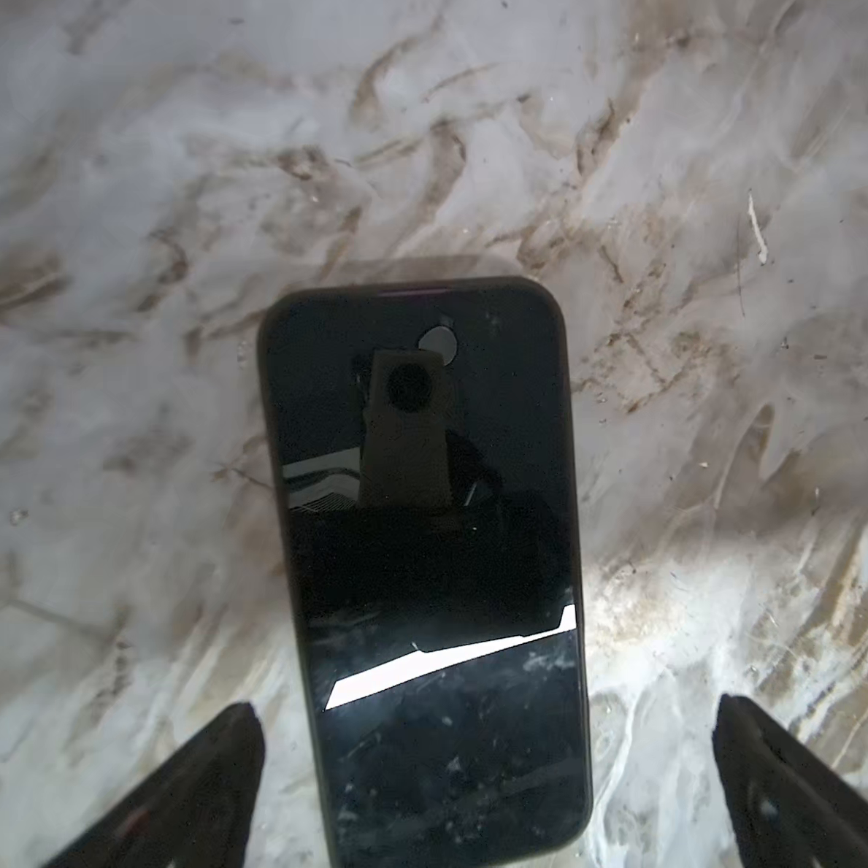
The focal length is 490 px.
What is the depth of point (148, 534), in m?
0.124
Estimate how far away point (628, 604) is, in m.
0.147
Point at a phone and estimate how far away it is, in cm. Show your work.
Pixel: (415, 382)
Endpoints: (290, 584), (578, 565)
Size in pixels = sqrt((578 - 290)**2 + (584 - 565)**2) = 289 px
Actual size ~ 7.5 cm
Distance from the camera = focal length * actual size / size in pixels = 490 * 7.5 / 289 = 12.7 cm
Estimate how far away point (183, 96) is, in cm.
11.5
